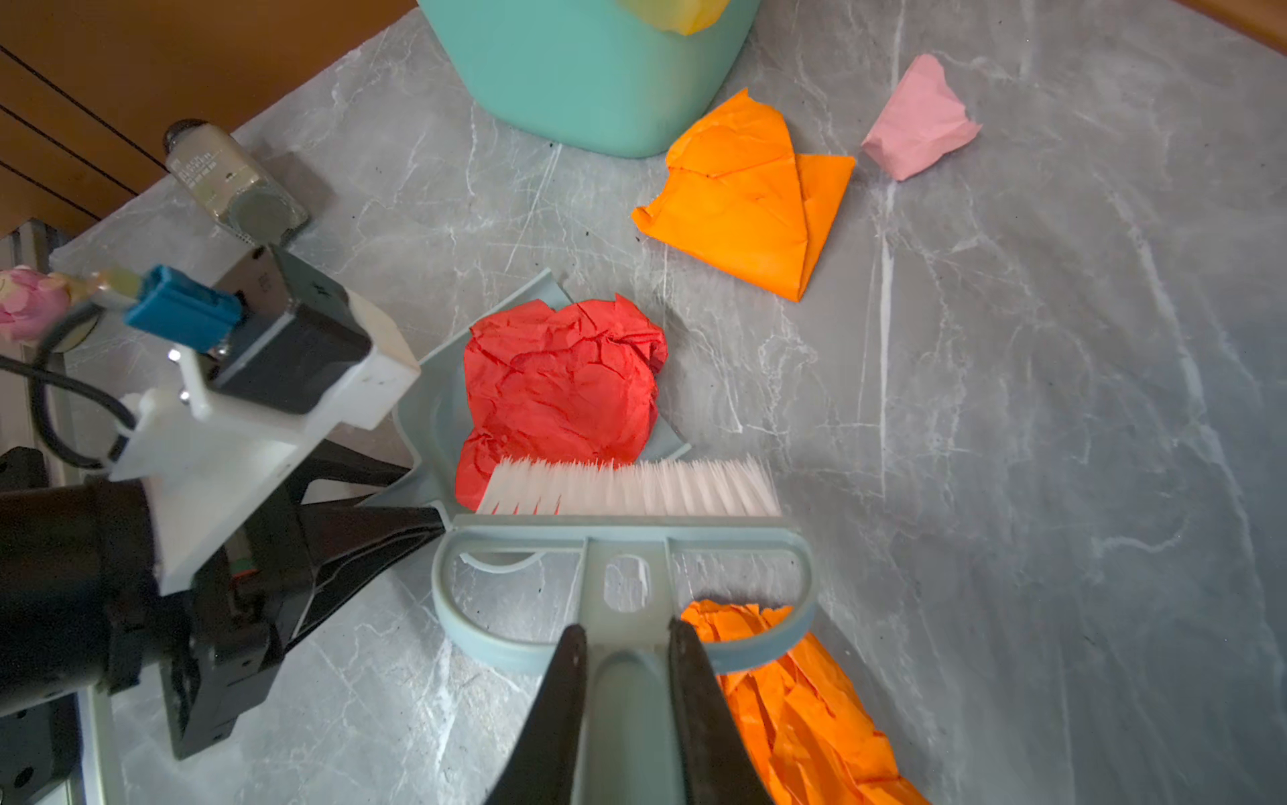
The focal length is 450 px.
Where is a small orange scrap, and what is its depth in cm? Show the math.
Location: (744, 208)
Edge pixels: (669, 149), (830, 226)
Apparent span = sqrt((830 - 669)**2 + (226 - 149)**2) = 178 px
Real span ~ 10.1 cm
Distance = focal length * real span / apparent span = 450 * 10.1 / 178 = 25.5 cm
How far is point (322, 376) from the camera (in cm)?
12.6
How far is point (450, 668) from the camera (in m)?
0.216
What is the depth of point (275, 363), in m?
0.116
